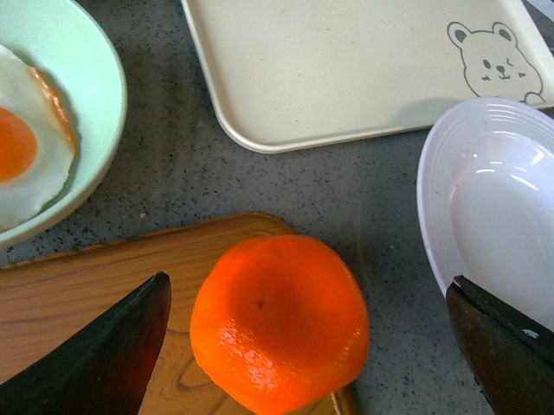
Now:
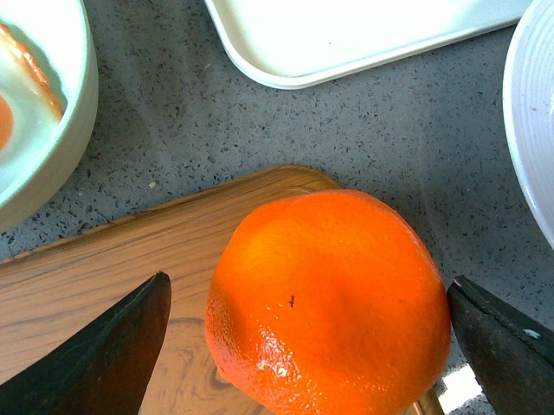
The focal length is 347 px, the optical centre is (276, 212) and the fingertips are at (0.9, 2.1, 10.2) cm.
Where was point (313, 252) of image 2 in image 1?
[278, 274]
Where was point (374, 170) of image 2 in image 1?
[322, 224]
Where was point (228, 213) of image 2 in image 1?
[206, 245]
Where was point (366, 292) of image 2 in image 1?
[311, 306]
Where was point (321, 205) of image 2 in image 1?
[286, 244]
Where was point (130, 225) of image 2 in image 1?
[123, 247]
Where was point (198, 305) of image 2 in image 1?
[173, 319]
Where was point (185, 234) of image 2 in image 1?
[169, 259]
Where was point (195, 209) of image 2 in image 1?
[178, 240]
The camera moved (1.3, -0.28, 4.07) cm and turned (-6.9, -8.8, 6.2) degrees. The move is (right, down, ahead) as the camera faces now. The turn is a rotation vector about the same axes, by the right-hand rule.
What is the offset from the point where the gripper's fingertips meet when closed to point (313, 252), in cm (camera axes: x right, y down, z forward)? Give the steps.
In image 1: (278, 274)
Lens distortion: small
Without the rotation = (278, 274) rotated by (6.9, 8.8, -6.2) degrees = (336, 229)
Shift in x = 336 − 313 = 23 px
Pixels from centre = 336 − 276 = 60 px
Depth = (focal length × move right − pixels from centre × move ahead) / shift = (347 × 1.3 − 60 × 4.07) / 23 = (451.1 − 244.2) / 23 = 206.9 / 23 = 9.0 cm
Right of the camera = (x − centre x) × depth / focal length = (313 − 276) × 9.0 / 347 = 1.0 cm
Down from the camera = (y − centre y) × depth / focal length = (252 − 212) × 9.0 / 347 = 1.0 cm
Offset = (right, down, depth) − fingertips = (1.0, 1.0, 9.0) − (0.9, 2.1, 10.2) = (0.1, -1.1, -1.2) cm
Between the fingers? maybe
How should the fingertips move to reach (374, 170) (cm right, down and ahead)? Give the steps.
In image 1: (322, 224)
Lens distortion: small
Without the rotation = (322, 224) rotated by (6.9, 8.8, -6.2) degrees = (377, 174)
Shift in y = 174 − 170 = 4 px, too small to triangulate
Estimated depth ≈ 17.9 cm
Right of the camera = (x − centre x) × depth / focal length = (374 − 276) × 17.9 / 347 = 5.1 cm
Down from the camera = (y − centre y) × depth / focal length = (170 − 212) × 17.9 / 347 = -2.2 cm
Offset = (right, down, depth) − fingertips = (5.1, -2.2, 17.9) − (0.9, 2.1, 10.2) = (4.2, -4.3, 7.7) cm
Between the fingers? no
